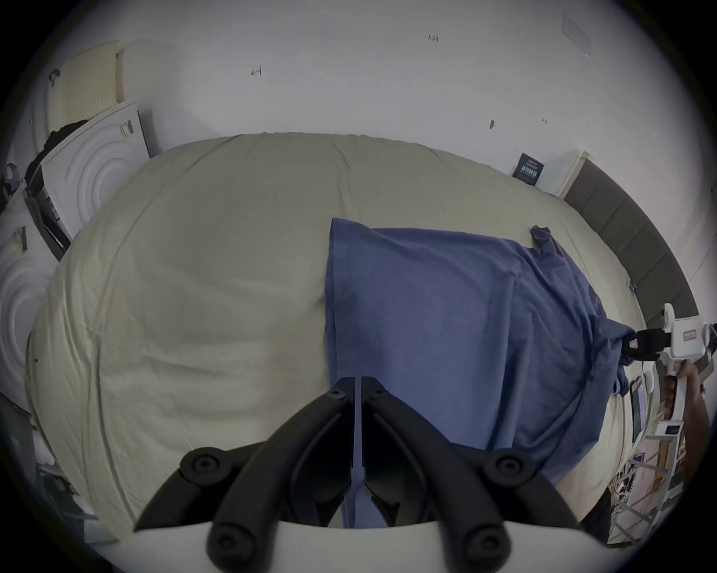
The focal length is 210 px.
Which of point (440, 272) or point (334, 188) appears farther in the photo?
point (334, 188)

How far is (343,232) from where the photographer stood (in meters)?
0.273

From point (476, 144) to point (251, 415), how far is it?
111.8 centimetres

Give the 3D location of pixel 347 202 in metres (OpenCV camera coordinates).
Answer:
(-0.020, -0.145, 0.340)

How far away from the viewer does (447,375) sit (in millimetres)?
186

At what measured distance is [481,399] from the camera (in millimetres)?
174

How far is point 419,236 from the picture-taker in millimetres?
287

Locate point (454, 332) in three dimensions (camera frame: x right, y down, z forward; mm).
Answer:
(104, 49, 212)

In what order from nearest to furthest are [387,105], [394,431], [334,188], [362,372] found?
[394,431]
[362,372]
[334,188]
[387,105]

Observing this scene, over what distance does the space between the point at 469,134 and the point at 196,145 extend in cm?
113.7

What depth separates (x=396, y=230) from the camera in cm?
28.8

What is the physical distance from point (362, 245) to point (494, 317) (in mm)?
190

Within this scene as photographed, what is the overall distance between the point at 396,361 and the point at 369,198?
0.930ft

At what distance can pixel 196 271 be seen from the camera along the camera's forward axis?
224 mm

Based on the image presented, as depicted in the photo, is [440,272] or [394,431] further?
[440,272]

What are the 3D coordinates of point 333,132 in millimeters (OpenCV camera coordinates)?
(-102, -632, 716)

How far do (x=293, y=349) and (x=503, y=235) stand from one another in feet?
1.409

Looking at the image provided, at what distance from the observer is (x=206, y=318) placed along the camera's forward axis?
19.2 centimetres

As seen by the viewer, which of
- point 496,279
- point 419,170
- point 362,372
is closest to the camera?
point 362,372

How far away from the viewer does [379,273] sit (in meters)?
0.244

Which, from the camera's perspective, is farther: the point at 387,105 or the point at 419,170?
the point at 387,105

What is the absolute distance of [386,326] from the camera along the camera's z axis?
0.685ft

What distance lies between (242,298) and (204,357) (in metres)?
0.077
